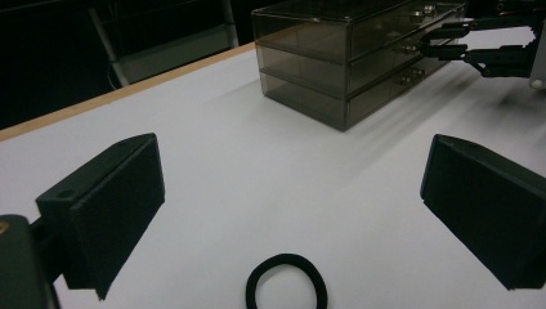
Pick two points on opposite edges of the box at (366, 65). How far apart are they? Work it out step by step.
Real size ≈ 24.1 cm
Endpoints: (259, 65), (442, 65)
Apparent size = 442 − 259 = 183 px
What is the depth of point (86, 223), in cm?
6.2
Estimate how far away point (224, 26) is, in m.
1.968
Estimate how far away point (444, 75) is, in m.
0.360
